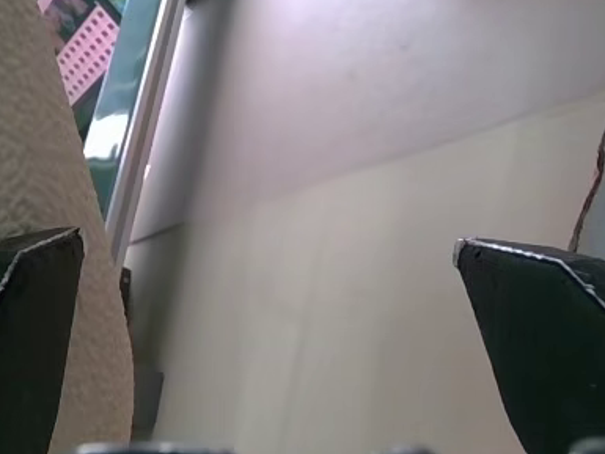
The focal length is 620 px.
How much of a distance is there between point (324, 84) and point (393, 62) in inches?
2.15

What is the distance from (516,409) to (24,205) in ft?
0.29

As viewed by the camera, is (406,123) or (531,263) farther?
(406,123)

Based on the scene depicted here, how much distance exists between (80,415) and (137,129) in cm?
37.3

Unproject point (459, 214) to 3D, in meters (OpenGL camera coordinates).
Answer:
(0.066, 0.005, -0.272)

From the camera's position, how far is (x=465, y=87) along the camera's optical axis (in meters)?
0.29

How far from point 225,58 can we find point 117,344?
0.39m

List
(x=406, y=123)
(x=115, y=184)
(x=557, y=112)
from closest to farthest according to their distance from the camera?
1. (x=557, y=112)
2. (x=406, y=123)
3. (x=115, y=184)

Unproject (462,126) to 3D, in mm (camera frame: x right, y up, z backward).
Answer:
(71, 45, -288)

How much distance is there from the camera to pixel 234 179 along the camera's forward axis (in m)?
0.42

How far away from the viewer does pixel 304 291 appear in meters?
0.33

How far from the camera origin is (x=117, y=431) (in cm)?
13.5

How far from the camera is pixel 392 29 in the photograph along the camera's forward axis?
1.138 feet

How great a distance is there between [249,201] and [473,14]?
0.17m

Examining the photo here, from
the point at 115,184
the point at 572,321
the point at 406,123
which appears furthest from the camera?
the point at 115,184

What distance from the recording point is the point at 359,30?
0.37 meters

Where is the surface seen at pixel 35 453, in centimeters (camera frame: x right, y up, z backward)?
(-3.3, -2.8, -7.4)

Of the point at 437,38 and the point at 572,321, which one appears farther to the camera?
the point at 437,38

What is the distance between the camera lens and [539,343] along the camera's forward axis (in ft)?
0.28

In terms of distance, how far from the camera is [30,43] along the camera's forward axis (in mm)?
121

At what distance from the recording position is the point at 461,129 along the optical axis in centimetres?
28.7

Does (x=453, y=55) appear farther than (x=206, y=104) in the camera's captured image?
No

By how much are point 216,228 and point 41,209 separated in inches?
11.88
